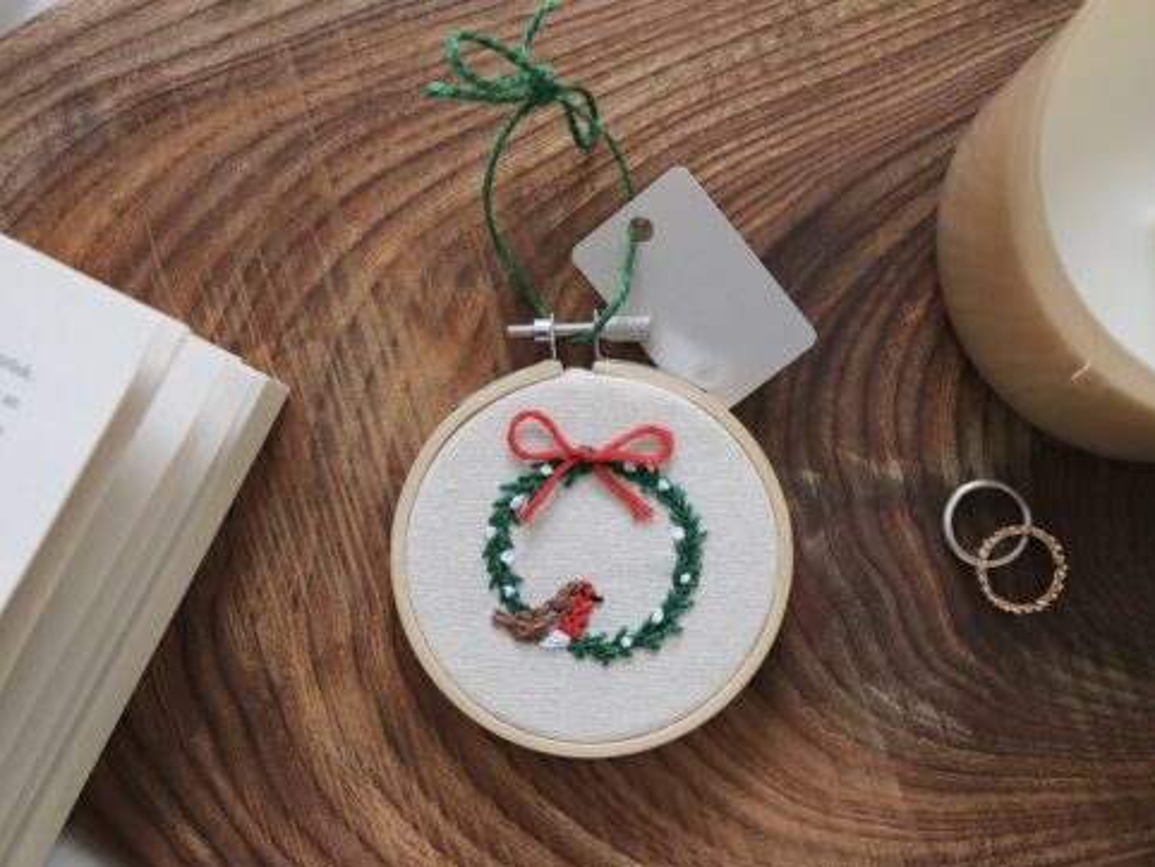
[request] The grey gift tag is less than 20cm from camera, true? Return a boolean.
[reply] false
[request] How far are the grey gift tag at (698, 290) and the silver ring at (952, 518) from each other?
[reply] about 6.9cm
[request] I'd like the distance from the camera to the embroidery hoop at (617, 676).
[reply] about 35.0cm
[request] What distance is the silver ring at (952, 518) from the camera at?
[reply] about 36.3cm
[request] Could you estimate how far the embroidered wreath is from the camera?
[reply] about 35.0cm
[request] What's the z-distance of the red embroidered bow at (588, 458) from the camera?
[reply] about 35.2cm
